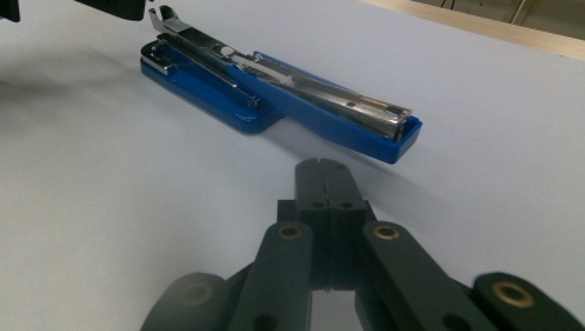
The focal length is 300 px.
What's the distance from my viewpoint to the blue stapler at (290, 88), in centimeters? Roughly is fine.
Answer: I'd say 16 cm.
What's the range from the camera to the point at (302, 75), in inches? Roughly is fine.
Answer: I'd say 7 in.
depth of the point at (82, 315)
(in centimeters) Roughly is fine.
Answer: Looks like 11 cm.
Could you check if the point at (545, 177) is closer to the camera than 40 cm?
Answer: yes
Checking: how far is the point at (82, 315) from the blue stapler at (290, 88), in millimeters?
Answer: It comes to 135 mm.
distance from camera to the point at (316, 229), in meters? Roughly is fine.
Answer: About 0.08 m.
